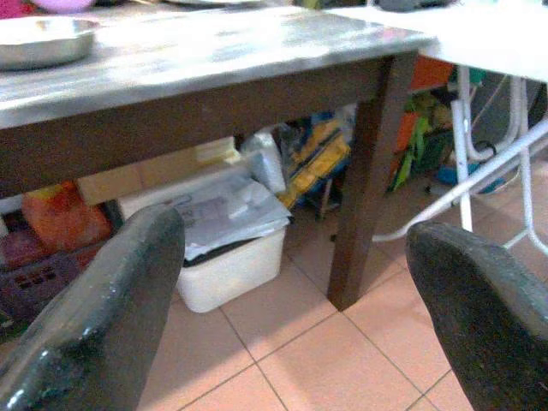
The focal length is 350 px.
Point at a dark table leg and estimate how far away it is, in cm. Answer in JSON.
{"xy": [379, 115], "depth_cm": 58.6}
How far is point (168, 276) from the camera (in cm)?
8.6
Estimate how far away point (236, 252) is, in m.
0.851
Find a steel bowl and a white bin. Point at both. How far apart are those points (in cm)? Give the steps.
Steel bowl: at (32, 42), depth ~ 33.5 cm
White bin: at (208, 284), depth ~ 86.9 cm
Offset in the image plane ~ 36.5 cm
Depth offset = 86.9 - 33.5 = 53.4 cm
Total distance = sqrt(offset in the image plane**2 + depth offset**2) = sqrt(36.5**2 + 53.4**2) = 64.7 cm
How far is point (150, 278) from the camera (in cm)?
7.3
